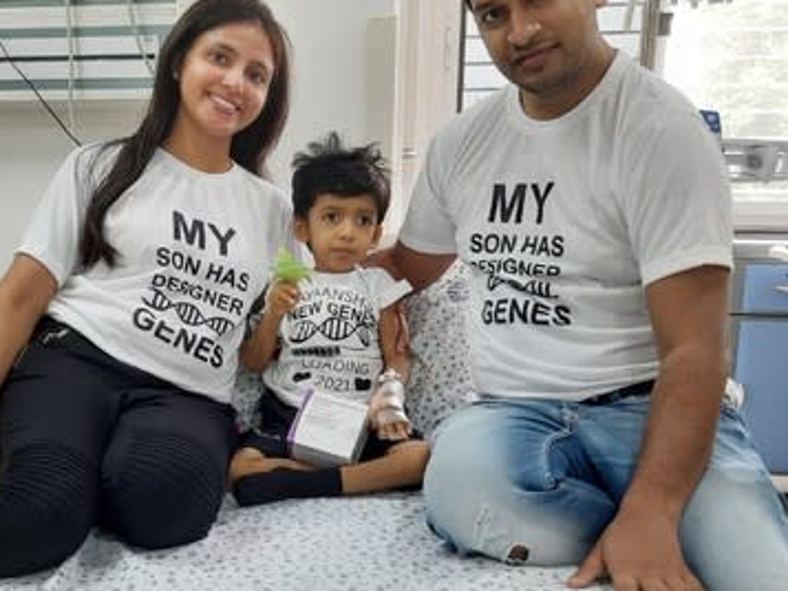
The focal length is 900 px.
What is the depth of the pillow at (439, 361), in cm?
165.4
